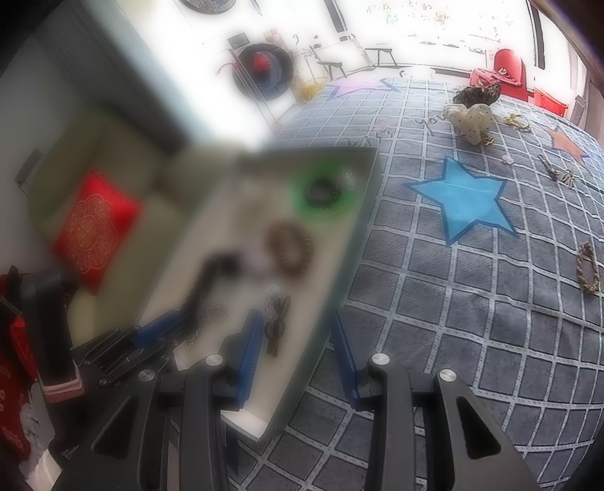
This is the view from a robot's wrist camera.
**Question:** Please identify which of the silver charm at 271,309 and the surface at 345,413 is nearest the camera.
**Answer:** the surface at 345,413

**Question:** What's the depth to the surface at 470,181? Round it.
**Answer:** about 8 in

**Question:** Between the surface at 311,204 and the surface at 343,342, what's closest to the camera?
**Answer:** the surface at 343,342

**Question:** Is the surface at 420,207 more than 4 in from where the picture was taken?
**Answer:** yes

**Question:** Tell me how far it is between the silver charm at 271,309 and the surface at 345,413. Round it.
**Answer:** about 4 in

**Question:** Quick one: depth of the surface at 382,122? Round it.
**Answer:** about 12 in

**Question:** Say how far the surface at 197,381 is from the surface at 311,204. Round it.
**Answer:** about 8 in

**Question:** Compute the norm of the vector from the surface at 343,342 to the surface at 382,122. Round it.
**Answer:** about 14 in

